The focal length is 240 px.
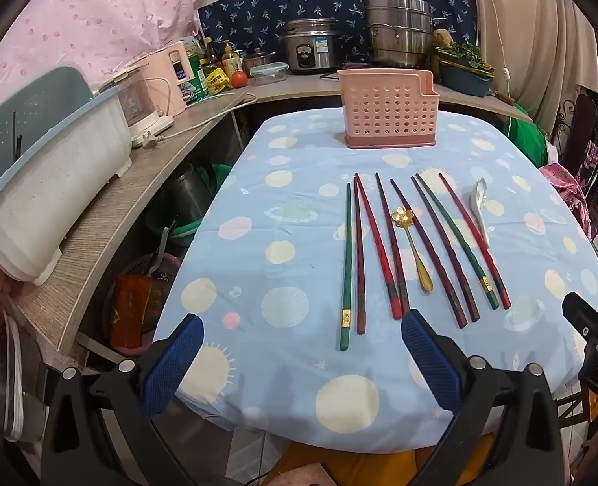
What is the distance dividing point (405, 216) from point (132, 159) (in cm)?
55.9

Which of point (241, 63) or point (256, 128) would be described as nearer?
point (256, 128)

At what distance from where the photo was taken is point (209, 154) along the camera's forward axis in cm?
78.0

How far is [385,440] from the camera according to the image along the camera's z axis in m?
0.135

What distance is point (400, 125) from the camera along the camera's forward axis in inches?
14.65

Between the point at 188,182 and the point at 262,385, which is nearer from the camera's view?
the point at 262,385

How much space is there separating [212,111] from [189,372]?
0.592m

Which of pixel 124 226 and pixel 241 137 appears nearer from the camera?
pixel 124 226

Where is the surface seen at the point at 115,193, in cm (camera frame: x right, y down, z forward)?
(-33.3, -9.0, 33.8)

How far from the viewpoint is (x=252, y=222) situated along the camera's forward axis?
321 millimetres

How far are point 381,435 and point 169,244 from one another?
66.4cm

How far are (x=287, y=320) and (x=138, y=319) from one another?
37.5 cm

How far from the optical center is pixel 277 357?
0.654ft

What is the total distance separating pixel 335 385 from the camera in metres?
0.176

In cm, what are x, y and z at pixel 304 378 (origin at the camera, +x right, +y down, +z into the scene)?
(0.5, 11.5, 18.4)

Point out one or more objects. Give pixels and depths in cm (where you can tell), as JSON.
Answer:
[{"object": "white dish rack", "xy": [52, 199]}, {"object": "gold flower spoon", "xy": [412, 246], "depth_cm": 25.5}, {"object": "wooden counter", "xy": [115, 207], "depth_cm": 30.1}, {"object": "white ceramic spoon", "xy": [477, 209], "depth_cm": 26.0}, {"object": "pink perforated utensil holder", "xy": [388, 109], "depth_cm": 35.3}, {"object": "blue spotted tablecloth", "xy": [292, 207], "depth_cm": 32.9}]

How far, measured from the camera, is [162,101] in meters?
0.558

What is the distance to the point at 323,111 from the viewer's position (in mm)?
583
